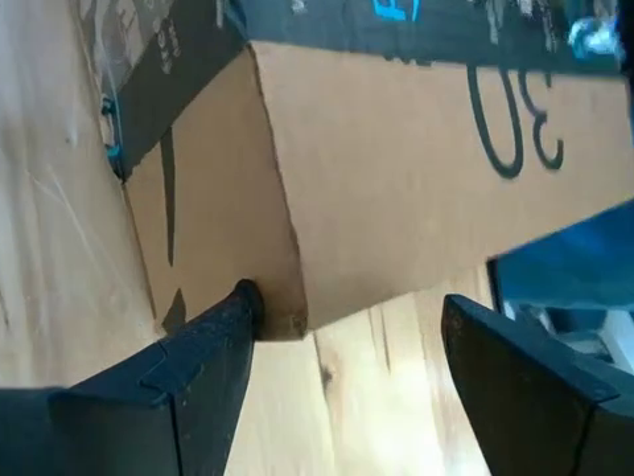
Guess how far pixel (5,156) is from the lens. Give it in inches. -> 5.5
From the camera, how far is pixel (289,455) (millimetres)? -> 207
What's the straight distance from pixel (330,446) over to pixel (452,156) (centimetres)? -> 16.5
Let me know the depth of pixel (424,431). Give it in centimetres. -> 28.1
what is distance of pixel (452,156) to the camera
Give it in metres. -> 0.139
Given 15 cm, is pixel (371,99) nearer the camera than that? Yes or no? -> Yes.
